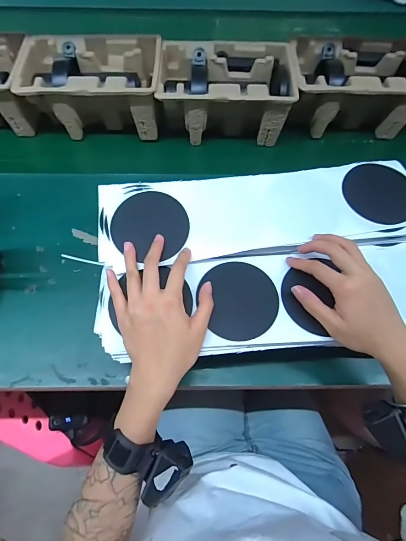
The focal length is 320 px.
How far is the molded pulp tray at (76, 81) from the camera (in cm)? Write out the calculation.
Edge pixels: (10, 88), (156, 88)
Real size: about 25.6 cm
Apparent size = 156 - 10 = 146 px
Distance = focal length * real size / apparent size = 320 * 25.6 / 146 = 56.1 cm
